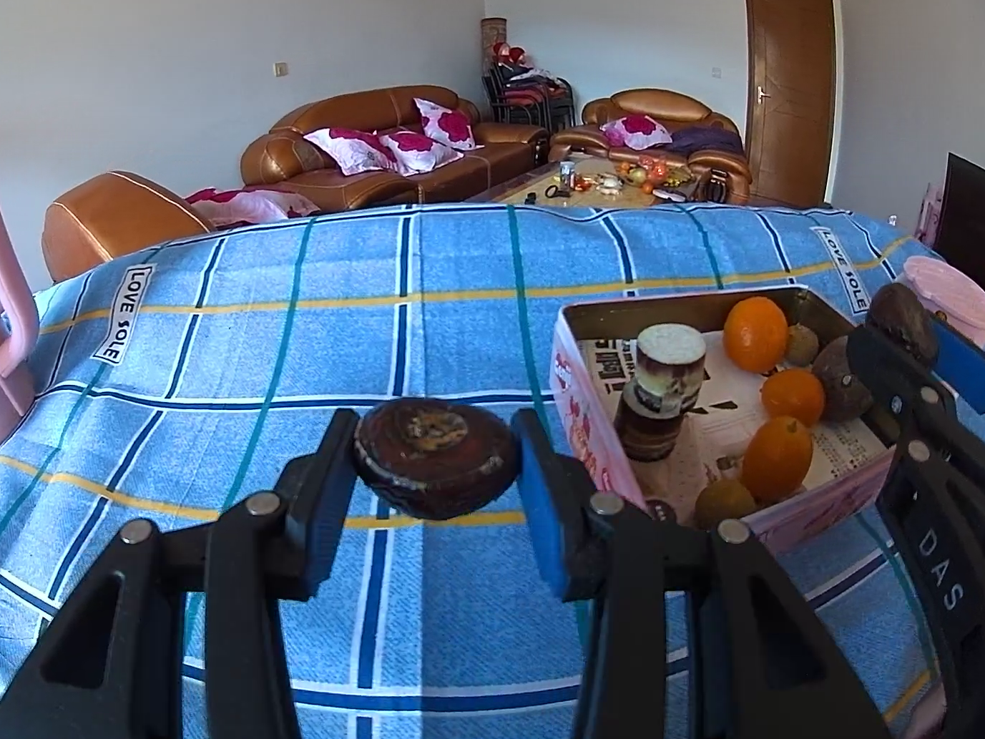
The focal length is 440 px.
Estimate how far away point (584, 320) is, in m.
0.24
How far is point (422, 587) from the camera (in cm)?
14.3
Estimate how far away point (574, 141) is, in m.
3.02
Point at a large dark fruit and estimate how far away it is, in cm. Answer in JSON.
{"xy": [433, 458], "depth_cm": 9.8}
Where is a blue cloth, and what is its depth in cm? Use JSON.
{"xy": [433, 639], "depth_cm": 12.2}
